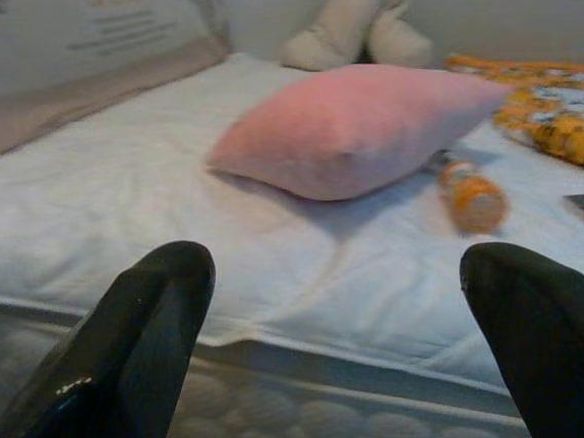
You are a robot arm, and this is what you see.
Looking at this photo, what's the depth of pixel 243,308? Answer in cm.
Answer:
41 cm
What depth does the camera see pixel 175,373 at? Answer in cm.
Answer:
8 cm
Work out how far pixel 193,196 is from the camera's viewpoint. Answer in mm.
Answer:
552 mm
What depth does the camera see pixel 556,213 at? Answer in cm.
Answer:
51 cm
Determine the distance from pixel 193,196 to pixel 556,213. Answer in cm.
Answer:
47 cm
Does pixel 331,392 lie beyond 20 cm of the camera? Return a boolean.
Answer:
True
